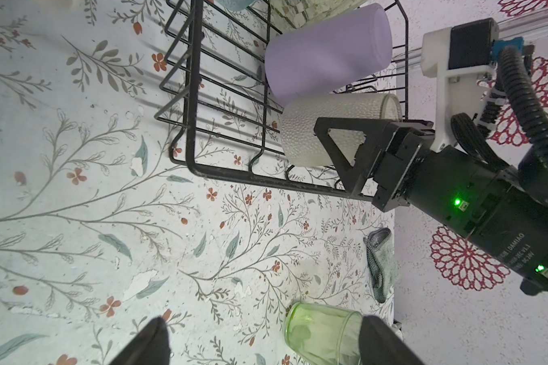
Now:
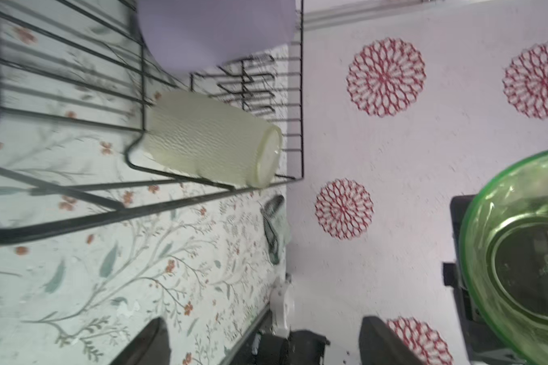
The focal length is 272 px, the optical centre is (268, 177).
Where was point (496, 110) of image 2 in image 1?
out of view
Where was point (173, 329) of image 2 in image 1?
[274, 325]
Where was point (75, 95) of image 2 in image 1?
[222, 122]
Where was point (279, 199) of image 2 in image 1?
[385, 232]
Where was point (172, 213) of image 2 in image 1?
[280, 220]
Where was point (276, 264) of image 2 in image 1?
[381, 303]
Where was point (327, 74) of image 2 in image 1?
hidden
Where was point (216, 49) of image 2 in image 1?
[320, 80]
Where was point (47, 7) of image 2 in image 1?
[212, 66]
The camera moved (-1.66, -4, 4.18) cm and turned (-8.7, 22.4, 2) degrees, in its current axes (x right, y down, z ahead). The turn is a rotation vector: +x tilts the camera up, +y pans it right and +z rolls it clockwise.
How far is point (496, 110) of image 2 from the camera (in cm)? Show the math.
Same point in image 1: out of view, so can't triangulate
Depth by eye ≈ 68.6 cm
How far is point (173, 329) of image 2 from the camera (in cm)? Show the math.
Same point in image 1: (274, 325)
Lens distortion: small, but non-square pixels can throw off triangulation
Depth by eye ≈ 33.6 cm
